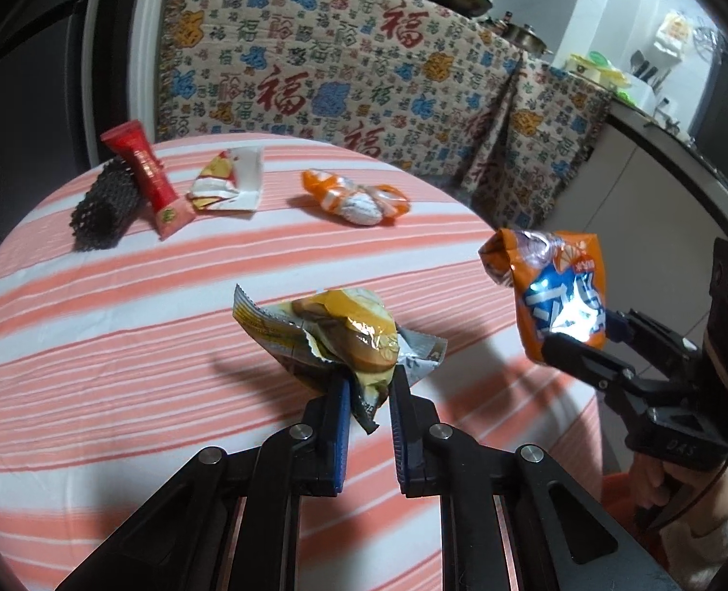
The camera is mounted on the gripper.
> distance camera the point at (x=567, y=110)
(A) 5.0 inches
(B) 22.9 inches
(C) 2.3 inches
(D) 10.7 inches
B
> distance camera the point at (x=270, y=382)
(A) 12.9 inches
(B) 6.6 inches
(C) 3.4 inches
B
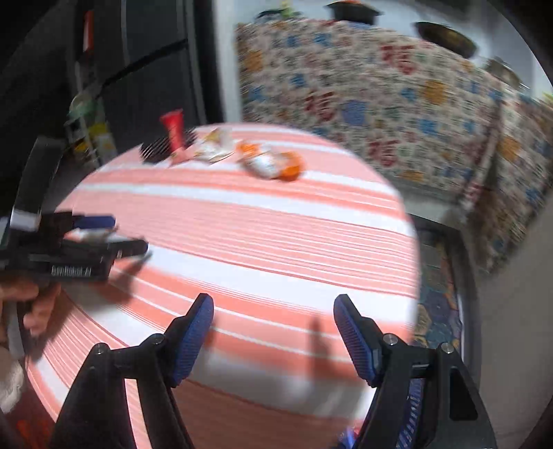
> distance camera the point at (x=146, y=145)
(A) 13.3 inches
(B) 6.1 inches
A
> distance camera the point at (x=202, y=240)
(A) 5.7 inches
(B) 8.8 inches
B
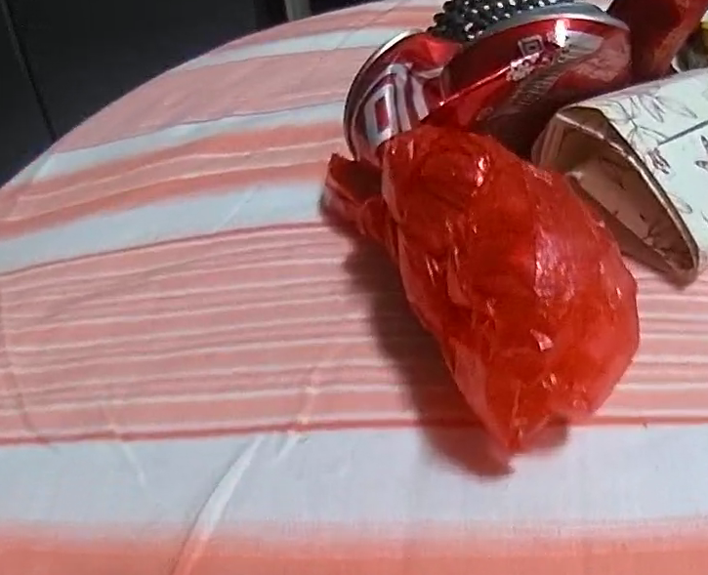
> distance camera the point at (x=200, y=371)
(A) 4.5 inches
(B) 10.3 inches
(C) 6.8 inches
C
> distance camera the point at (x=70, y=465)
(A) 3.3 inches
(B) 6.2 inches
B
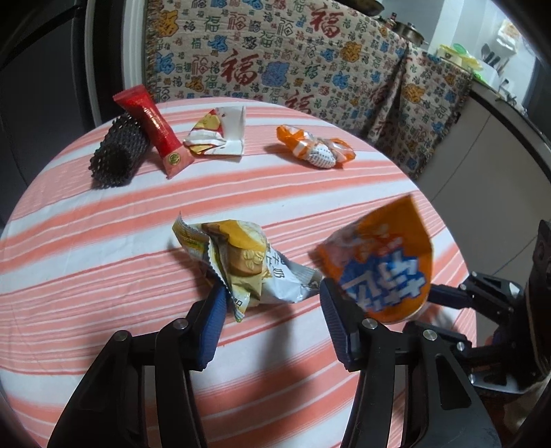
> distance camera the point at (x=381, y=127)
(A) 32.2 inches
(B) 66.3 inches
A
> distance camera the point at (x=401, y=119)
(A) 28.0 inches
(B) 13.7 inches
A
